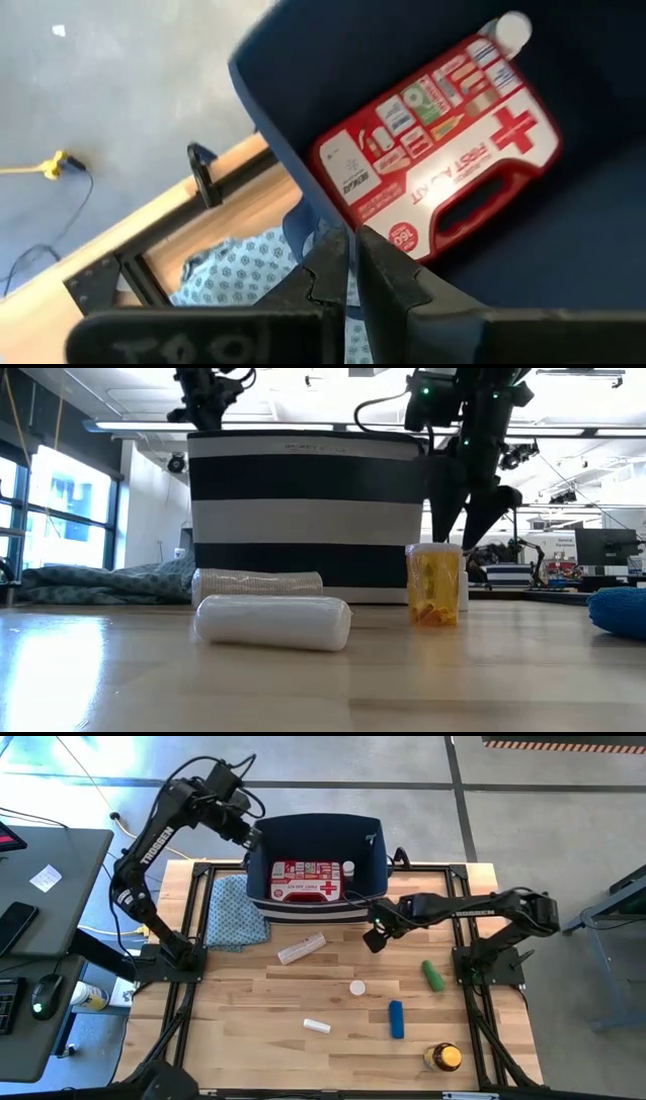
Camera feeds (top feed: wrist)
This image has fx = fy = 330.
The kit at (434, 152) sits 24.8 cm from the gripper's fingertips.
